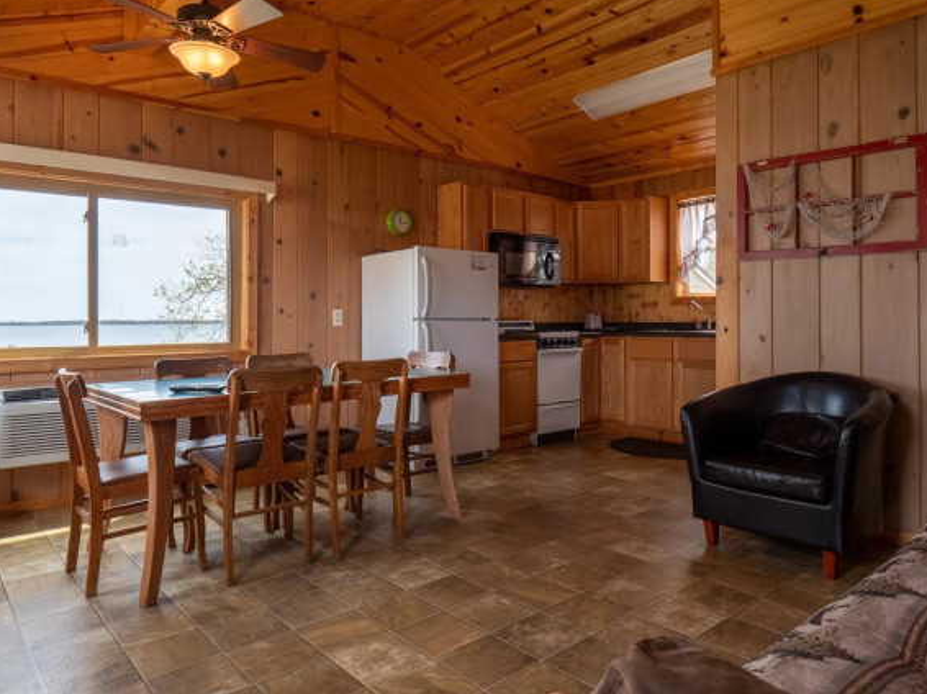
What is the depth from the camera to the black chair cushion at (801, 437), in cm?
297.8
